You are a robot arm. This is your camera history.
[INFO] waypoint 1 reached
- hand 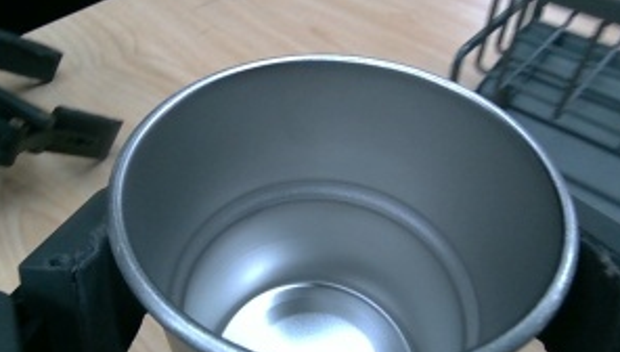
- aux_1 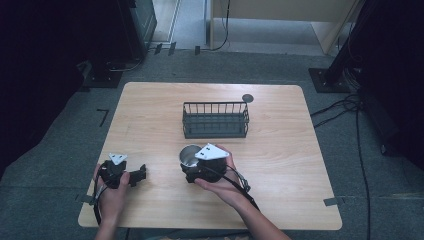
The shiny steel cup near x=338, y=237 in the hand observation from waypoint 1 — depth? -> Maybe 126 millimetres.
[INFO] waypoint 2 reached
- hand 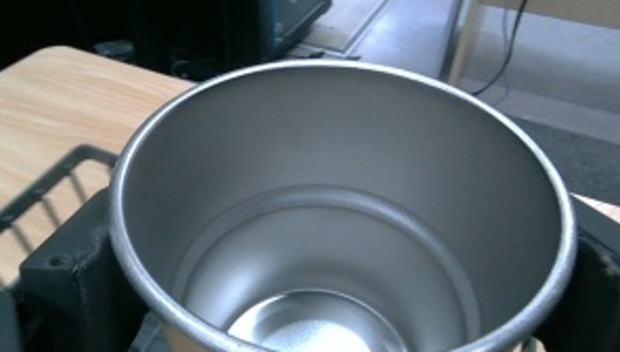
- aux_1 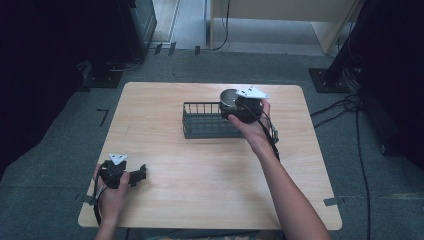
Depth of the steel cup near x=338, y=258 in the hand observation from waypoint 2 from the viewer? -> Close to 130 millimetres.
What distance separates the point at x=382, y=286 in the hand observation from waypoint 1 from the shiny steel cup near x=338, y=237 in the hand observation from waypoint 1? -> ~18 millimetres
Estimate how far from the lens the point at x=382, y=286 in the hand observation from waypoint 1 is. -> Somewhere near 126 millimetres.
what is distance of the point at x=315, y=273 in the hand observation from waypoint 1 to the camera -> About 132 millimetres from the camera.
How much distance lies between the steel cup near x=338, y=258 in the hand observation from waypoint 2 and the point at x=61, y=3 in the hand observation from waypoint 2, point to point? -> It comes to 1413 millimetres.
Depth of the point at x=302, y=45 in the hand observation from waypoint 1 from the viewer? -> The point at x=302, y=45 in the hand observation from waypoint 1 sits about 321 millimetres away.
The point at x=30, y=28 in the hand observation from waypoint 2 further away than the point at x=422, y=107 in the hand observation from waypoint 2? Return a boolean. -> True
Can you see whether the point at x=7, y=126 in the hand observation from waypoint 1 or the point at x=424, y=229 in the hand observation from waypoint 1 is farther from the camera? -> The point at x=7, y=126 in the hand observation from waypoint 1, I'd say.
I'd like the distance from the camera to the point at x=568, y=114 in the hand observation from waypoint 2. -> It's 1575 millimetres away.
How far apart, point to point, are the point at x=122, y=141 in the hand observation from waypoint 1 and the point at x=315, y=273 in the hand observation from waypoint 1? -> roughly 179 millimetres
